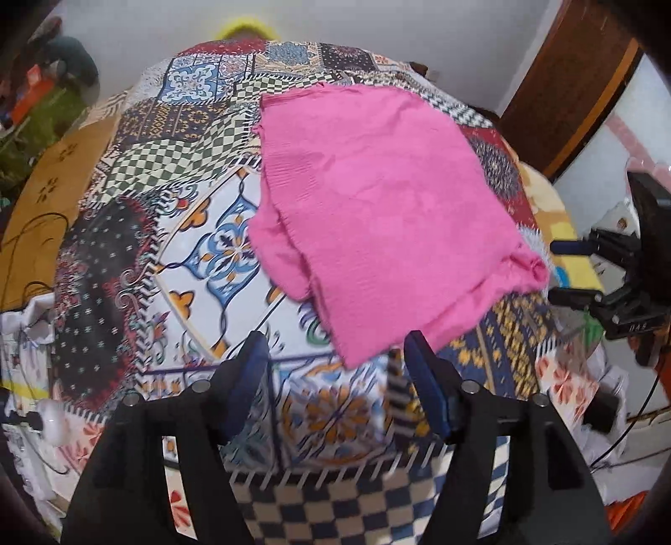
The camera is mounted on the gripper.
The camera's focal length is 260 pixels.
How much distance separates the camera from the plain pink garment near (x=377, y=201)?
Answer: 21.4 centimetres.
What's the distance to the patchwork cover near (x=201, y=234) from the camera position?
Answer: 21.9 centimetres.
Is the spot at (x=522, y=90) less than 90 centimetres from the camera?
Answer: No.
